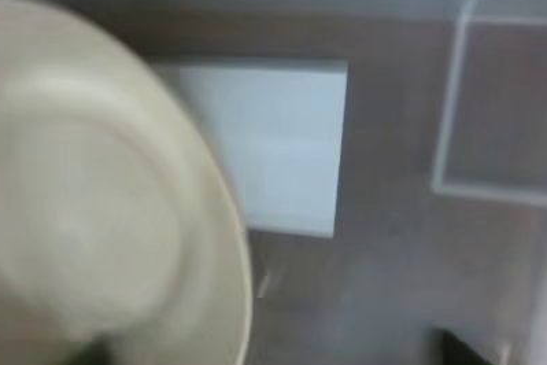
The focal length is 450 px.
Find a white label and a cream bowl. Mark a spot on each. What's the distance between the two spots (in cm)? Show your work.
White label: at (268, 146), depth ≈ 20.3 cm
Cream bowl: at (34, 221), depth ≈ 21.9 cm
Offset across the image ≈ 12.0 cm
Depth offset = 21.9 - 20.3 = 1.6 cm
Total distance = sqrt(offset across the image^2 + depth offset^2) = sqrt(12.0^2 + 1.6^2) = 12.1 cm
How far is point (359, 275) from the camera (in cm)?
20.8
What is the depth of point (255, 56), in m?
0.196
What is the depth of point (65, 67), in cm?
18.2
